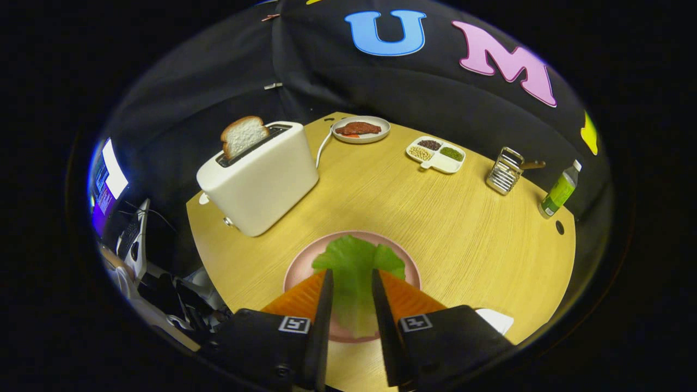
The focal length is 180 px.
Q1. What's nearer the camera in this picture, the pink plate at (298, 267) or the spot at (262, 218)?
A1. the pink plate at (298, 267)

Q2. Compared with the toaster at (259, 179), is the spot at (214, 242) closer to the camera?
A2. no

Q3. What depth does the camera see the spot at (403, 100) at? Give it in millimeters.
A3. approximately 534mm

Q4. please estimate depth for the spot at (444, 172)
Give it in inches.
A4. approximately 15.6in

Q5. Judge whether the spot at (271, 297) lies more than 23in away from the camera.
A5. no

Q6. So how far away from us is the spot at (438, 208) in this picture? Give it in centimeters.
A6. approximately 33.1cm

